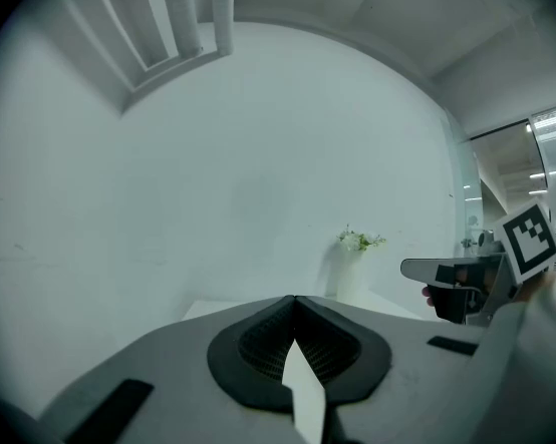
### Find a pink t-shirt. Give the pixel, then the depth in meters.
no pink t-shirt in this image

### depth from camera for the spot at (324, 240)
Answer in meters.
0.613m

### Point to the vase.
(349, 272)

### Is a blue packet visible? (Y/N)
N

